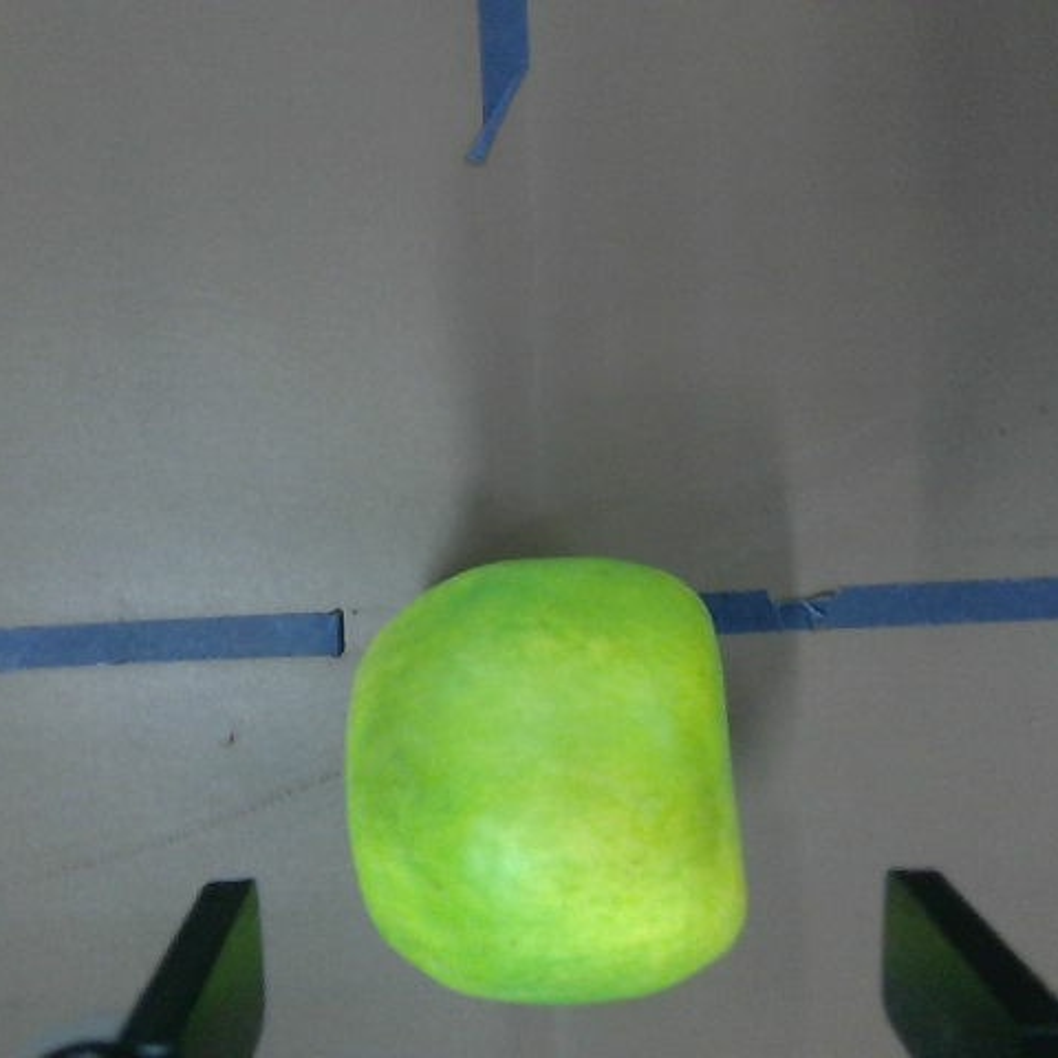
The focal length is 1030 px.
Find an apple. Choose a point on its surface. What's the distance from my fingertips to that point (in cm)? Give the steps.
Where the fingertips would meet: at (564, 898), depth: about 16.0 cm
Apple: at (545, 825), depth: about 16.3 cm
Ahead = object depth - fingertip depth = 16.3 - 16.0 = 0.3 cm
Right of the fingertips: about -0.3 cm
Down from the fingertips: about -1.1 cm
Straight-line distance = sqrt(ahead^2 + right^2 + down^2) = sqrt(0.3^2 + (-0.3)^2 + (-1.1)^2) = 1.2 cm
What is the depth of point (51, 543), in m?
0.229
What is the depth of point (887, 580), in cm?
22.9
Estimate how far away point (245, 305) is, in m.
0.219
